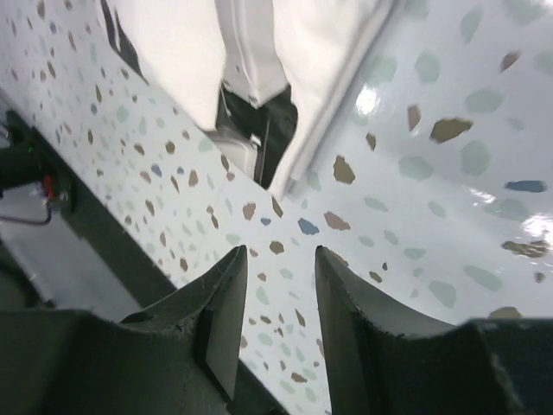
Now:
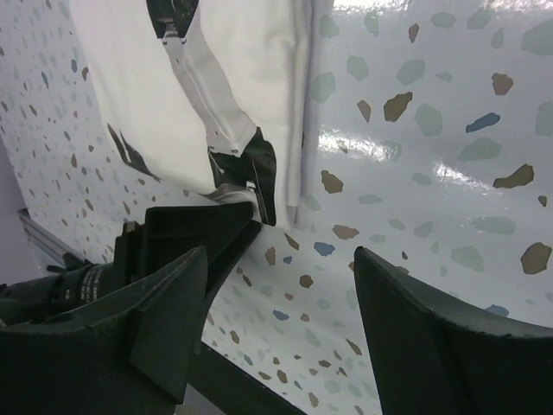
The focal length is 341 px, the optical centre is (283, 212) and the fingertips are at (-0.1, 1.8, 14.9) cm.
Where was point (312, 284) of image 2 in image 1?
[281, 253]
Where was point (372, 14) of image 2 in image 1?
[477, 14]
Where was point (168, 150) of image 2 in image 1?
[172, 61]
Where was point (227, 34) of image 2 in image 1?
out of view
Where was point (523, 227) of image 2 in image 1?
[507, 291]
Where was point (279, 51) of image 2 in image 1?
[353, 11]
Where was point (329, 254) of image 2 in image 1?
[311, 234]
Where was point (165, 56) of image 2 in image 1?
out of view
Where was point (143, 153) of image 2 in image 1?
[140, 51]
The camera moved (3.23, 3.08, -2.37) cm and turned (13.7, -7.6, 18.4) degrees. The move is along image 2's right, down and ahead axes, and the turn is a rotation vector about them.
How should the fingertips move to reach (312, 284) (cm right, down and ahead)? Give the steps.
Same point in image 1: (281, 253)
Lens distortion: small
Without the rotation = (281, 253) rotated by (-13.7, 7.6, -18.4) degrees = (355, 330)
Parallax in y = 330 - 284 = 46 px
Pixels from centre = 330 - 212 = 118 px
Depth = (focal length * move down - pixels from centre * move ahead) / parallax = (341 * 3.08 - 118 * (-2.37)) / 46 = (1050.28 - (-279.66)) / 46 = 1329.94 / 46 = 28.9 cm
Right of the camera = (x - centre x) * depth / focal length = (312 - 283) * 28.9 / 341 = 2.5 cm
Down from the camera = (y - centre y) * depth / focal length = (284 - 212) * 28.9 / 341 = 6.1 cm
From the fingertips = (right, down, depth) - fingertips = (2.5, 6.1, 28.9) - (-0.1, 1.8, 14.9) = (2.6, 4.3, 14.0) cm
Between the fingers? no
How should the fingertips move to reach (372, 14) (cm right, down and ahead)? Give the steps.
Same point in image 1: (477, 14)
Lens distortion: small
Without the rotation = (477, 14) rotated by (-13.7, 7.6, -18.4) degrees = (454, 48)
Parallax in x = 454 - 372 = 82 px
Pixels from centre = 454 - 283 = 171 px
Depth = (focal length * move right - pixels from centre * move ahead) / parallax = (341 * 3.23 - 171 * (-2.37)) / 82 = (1101.43 - (-405.27)) / 82 = 1506.7 / 82 = 18.4 cm
Right of the camera ≈ 4.9 cm
Down from the camera ≈ -10.9 cm
From the fingertips = (right, down, depth) - fingertips = (4.9, -10.9, 18.4) - (-0.1, 1.8, 14.9) = (5.0, -12.7, 3.5) cm
Between the fingers? no
